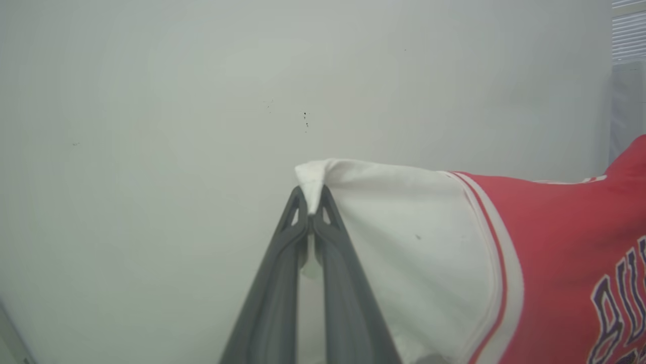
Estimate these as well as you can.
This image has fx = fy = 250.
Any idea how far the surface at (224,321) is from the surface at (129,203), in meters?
0.365 meters
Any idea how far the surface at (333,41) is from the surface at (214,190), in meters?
0.456 meters
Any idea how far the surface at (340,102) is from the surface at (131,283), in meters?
0.657 meters
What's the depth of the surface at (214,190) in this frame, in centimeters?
57.4 centimeters
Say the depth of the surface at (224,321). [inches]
24.3 inches
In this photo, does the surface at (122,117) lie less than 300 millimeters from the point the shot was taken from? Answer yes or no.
No
